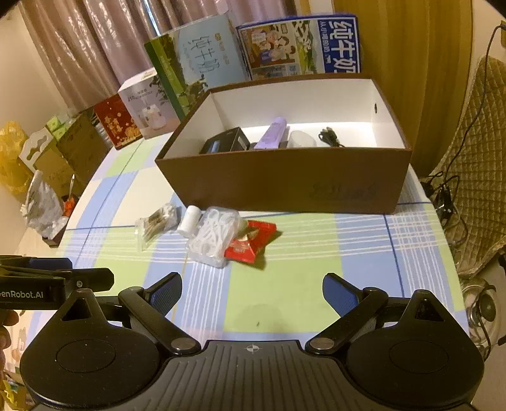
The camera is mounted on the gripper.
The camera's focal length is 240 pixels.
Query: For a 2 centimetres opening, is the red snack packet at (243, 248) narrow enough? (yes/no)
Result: No.
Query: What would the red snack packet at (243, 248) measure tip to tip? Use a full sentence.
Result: Judging from the image, the red snack packet at (243, 248) is about 6.7 centimetres long.
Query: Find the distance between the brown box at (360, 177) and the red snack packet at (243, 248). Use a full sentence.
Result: Going straight from the brown box at (360, 177) to the red snack packet at (243, 248) covers 17.4 centimetres.
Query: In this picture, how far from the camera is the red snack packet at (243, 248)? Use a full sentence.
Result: The camera depth at the red snack packet at (243, 248) is 30.6 centimetres.
